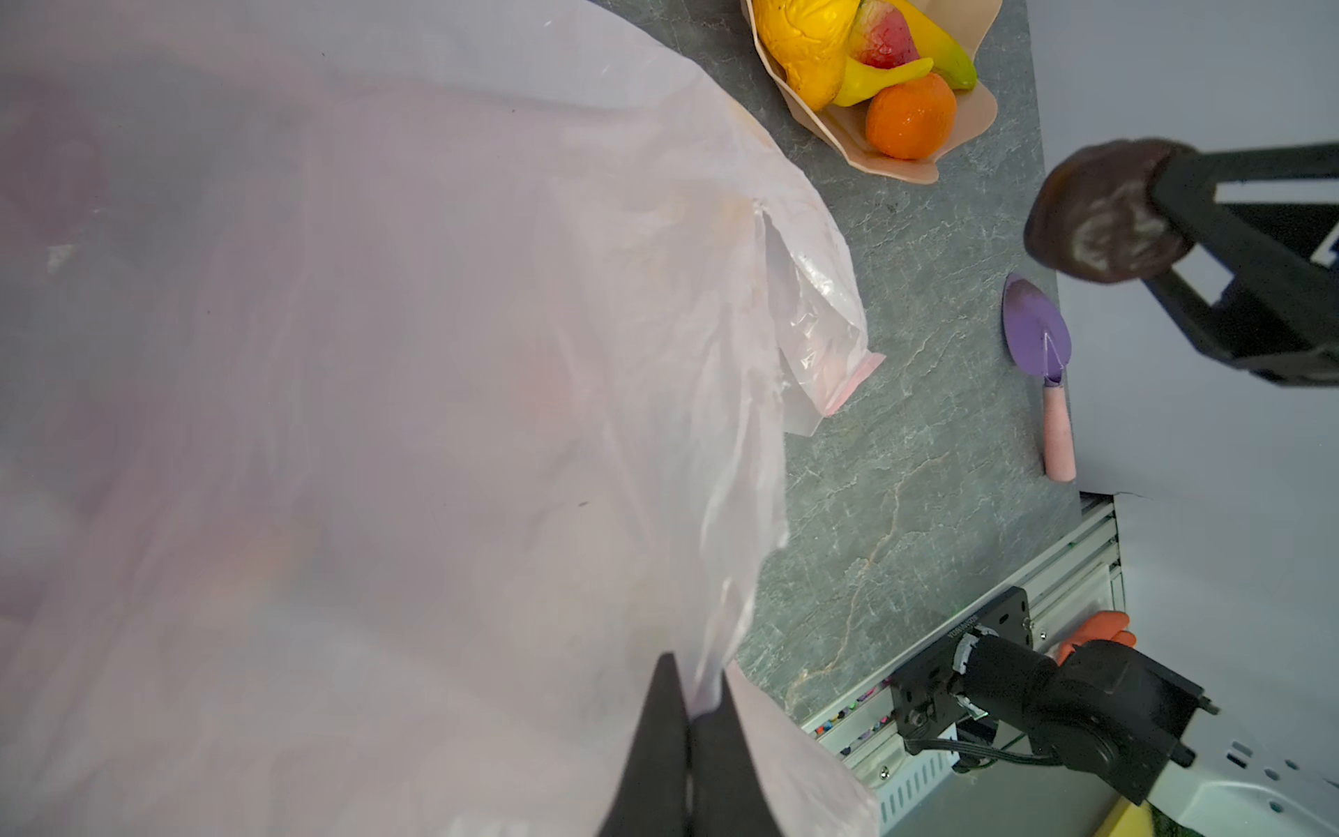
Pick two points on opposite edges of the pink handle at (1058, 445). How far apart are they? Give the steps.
Actual size ~ 9.9 cm
Edges: (1052, 387), (1062, 482)
Apparent size = sqrt((1062 - 1052)**2 + (482 - 387)**2) = 96 px
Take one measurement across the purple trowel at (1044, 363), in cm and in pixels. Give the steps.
Actual size ~ 20.3 cm
Edges: (1018, 274), (1075, 463)
Apparent size = sqrt((1075 - 1018)**2 + (463 - 274)**2) = 197 px
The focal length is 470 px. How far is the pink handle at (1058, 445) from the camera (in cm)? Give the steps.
Distance = focal length * actual size / apparent size = 470 * 9.9 / 96 = 48.5 cm
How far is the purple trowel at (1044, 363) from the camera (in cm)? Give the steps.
Distance = focal length * actual size / apparent size = 470 * 20.3 / 197 = 48.4 cm
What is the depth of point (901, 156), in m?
0.330
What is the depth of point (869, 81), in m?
0.312
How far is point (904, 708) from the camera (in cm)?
39.6
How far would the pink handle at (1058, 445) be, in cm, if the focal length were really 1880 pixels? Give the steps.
Distance = focal length * actual size / apparent size = 1880 * 9.9 / 96 = 193.9 cm
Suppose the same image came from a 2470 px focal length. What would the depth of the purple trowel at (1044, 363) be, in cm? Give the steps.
Distance = focal length * actual size / apparent size = 2470 * 20.3 / 197 = 254.5 cm
